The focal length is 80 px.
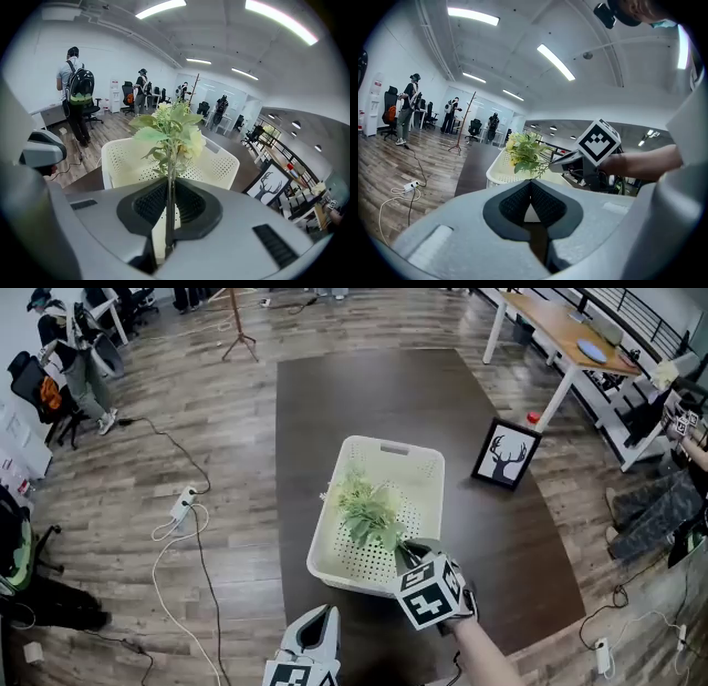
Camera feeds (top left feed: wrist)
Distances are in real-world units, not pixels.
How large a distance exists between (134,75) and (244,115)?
18.589ft

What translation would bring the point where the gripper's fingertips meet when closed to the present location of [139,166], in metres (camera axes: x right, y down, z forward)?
(-0.120, 0.056, 0.178)

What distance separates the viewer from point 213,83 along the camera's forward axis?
372.8cm

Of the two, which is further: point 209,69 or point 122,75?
point 209,69

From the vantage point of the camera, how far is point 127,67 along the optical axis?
2.33 metres

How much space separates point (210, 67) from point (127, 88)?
4.34 metres

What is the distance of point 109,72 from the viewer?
6.248 feet

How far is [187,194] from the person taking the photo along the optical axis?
78 millimetres

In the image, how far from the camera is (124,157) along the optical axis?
0.23 meters

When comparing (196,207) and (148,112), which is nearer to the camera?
(196,207)

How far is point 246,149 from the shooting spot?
0.73 m

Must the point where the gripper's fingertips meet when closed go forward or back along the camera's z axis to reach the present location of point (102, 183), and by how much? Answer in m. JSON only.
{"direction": "forward", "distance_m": 0.101}

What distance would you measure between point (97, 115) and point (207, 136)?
10.639 feet

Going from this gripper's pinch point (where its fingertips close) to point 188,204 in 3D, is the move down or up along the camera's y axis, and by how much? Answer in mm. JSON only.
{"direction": "down", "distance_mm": 21}

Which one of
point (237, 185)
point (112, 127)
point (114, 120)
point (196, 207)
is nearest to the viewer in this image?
point (196, 207)

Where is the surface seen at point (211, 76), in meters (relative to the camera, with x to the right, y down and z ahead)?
(2.081, -3.372, 3.682)

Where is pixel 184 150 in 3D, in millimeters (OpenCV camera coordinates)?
(16, 20, 118)

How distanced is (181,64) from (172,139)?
19.955 feet

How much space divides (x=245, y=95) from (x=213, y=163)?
4982 mm

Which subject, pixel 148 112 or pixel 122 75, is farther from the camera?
pixel 148 112

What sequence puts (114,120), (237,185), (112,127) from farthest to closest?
(114,120) > (112,127) > (237,185)

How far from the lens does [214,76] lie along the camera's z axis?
3.61m

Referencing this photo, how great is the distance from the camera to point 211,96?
4.05 meters

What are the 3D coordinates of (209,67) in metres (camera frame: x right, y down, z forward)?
(1.993, -3.857, 3.507)

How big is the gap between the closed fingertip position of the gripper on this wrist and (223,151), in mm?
272

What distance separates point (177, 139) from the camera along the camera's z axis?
11.4 cm

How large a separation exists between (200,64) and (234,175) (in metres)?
5.67
